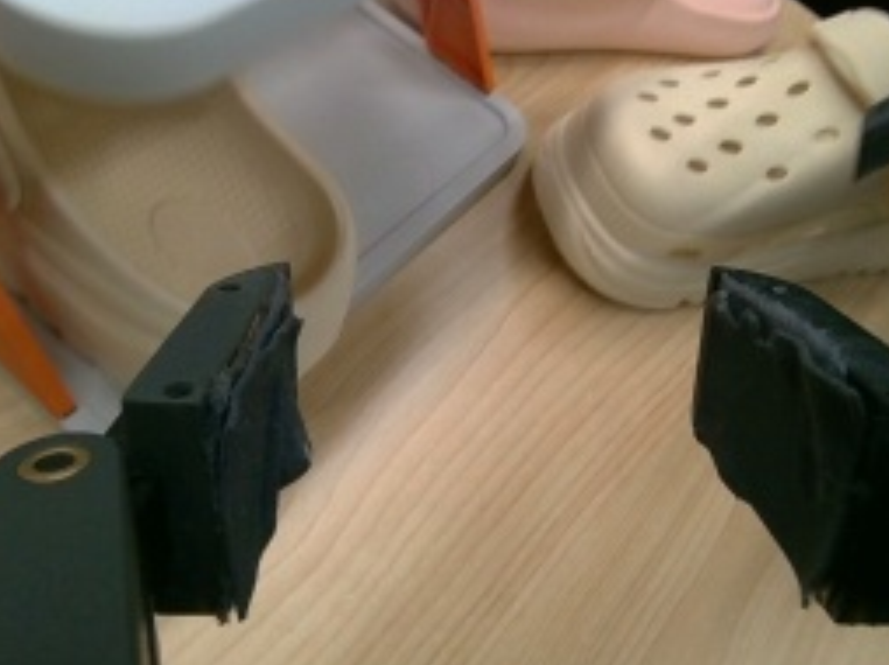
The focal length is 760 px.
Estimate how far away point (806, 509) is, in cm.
8.1
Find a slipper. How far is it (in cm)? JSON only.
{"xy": [694, 173], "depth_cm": 29.0}
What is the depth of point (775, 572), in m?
0.28
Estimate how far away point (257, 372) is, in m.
0.08
